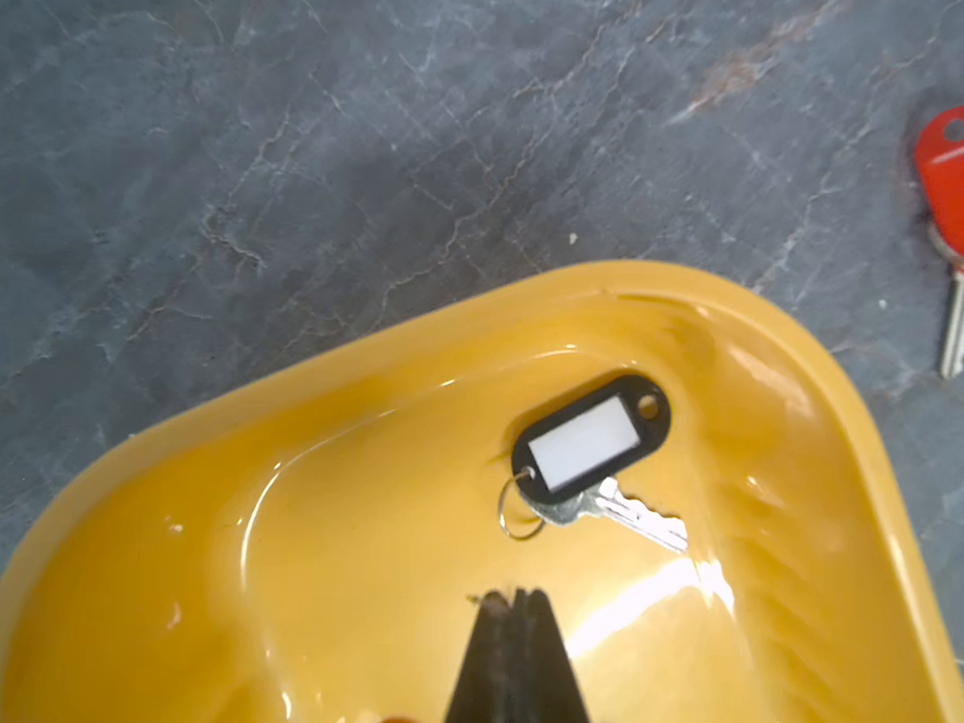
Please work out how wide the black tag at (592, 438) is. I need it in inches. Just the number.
0.8
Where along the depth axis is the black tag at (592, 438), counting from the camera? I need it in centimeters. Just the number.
15.0
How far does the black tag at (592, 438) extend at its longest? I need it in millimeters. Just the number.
47
